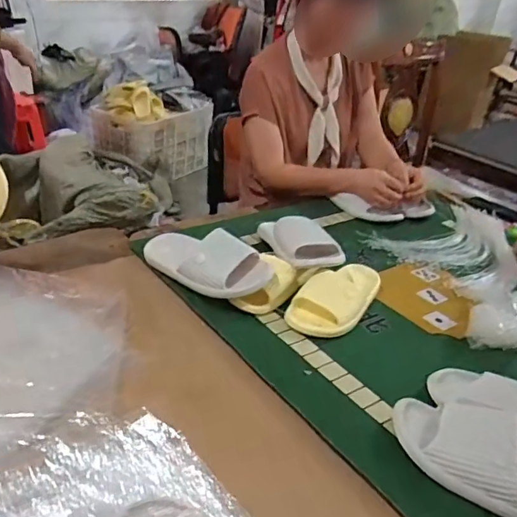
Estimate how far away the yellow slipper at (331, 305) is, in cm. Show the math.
Opposite edges: (357, 263), (308, 336)
True size across the line of sight ≈ 15.4 cm
Apparent size = sqrt((357 - 308)^2 + (336 - 263)^2) = 88 px
Focal length ≈ 490 px
Depth = focal length * true size / apparent size = 490 * 15.4 / 88 = 85.8 cm
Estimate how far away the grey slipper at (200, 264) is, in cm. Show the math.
Opposite edges: (162, 233), (260, 289)
True size across the line of sight ≈ 20.4 cm
Apparent size = sqrt((260 - 162)^2 + (289 - 233)^2) = 113 px
Depth = focal length * true size / apparent size = 490 * 20.4 / 113 = 88.5 cm
